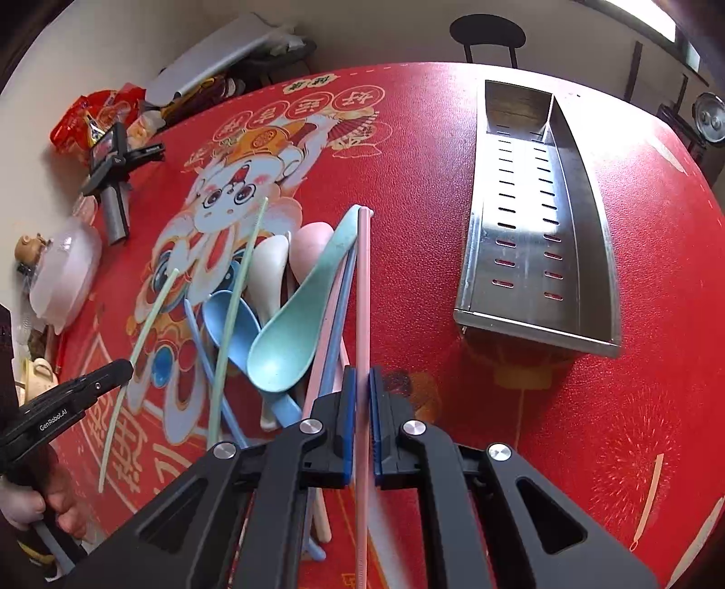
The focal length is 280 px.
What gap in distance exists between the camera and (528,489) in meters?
0.048

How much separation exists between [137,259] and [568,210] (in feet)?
1.582

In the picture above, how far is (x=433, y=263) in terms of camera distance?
184 mm

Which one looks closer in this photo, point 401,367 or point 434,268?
point 401,367

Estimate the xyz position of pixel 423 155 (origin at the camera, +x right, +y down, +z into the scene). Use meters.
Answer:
(0.059, -0.135, 0.229)

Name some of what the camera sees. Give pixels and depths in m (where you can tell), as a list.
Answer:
- cream spoon [268, 271]: 0.193 m
- perforated steel tray [584, 236]: 0.148 m
- pink chopstick [362, 295]
- blue spoon [244, 339]
- teal spoon [290, 335]: 0.165 m
- pink spoon [313, 244]: 0.189 m

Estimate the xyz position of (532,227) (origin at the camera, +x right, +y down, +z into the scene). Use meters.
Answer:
(0.128, -0.055, 0.175)

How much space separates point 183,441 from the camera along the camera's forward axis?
17.2 cm

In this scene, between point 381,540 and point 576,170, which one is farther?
point 576,170

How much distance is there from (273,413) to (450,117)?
0.323m

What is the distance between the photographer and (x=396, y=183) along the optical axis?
220 mm

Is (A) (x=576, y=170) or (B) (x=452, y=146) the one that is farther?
(B) (x=452, y=146)

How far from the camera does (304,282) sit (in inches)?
6.88

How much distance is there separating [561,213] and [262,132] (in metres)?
0.368

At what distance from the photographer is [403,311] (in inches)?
6.92

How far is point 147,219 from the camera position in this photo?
317 millimetres

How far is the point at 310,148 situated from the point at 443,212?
17.0cm

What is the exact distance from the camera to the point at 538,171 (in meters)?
0.193
